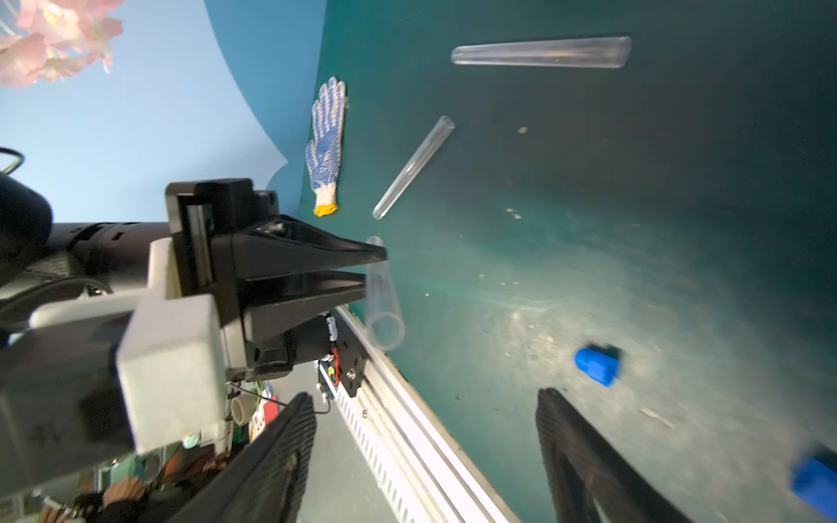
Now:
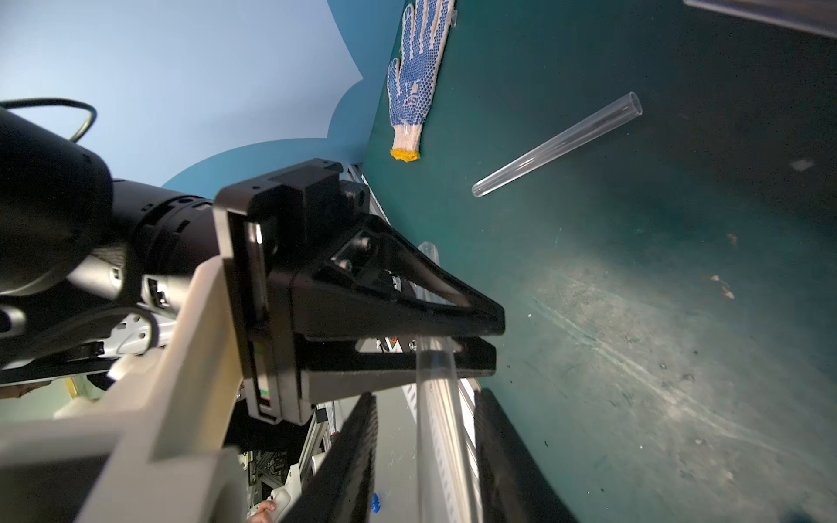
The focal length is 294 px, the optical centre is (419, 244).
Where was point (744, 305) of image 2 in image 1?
[526, 220]
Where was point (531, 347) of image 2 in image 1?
[432, 320]
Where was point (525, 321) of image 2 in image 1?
[425, 300]
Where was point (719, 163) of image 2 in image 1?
[494, 142]
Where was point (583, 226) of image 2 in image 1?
[442, 210]
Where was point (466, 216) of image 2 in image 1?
[374, 239]
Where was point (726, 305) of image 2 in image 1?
[518, 224]
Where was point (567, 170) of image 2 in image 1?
[427, 177]
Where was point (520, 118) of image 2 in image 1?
[395, 154]
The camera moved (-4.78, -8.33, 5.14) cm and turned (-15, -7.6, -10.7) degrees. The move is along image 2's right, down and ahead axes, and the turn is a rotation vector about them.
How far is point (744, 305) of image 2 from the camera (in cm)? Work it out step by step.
Same point in image 1: (526, 220)
Lens distortion: small
Without the rotation = (526, 220) rotated by (15, 7.6, 10.7) degrees = (590, 162)
Parallax in x = 590 - 744 = -154 px
Pixels from centre = 590 - 419 = 171 px
Depth = (focal length * move right - pixels from centre * move ahead) / parallax = (294 * (-4.78) - 171 * 5.14) / (-154) = (-1405.32 - 878.94) / (-154) = -2284.26 / (-154) = 14.8 cm
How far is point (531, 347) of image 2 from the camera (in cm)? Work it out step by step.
Same point in image 1: (432, 320)
Lens distortion: small
Without the rotation = (432, 320) rotated by (15, 7.6, 10.7) degrees = (463, 247)
Parallax in y = 247 - 347 = -100 px
Pixels from centre = 247 - 244 = 3 px
Depth = (focal length * move down - pixels from centre * move ahead) / parallax = (294 * (-8.33) - 3 * 5.14) / (-100) = (-2449.02 - 15.42) / (-100) = -2464.44 / (-100) = 24.6 cm
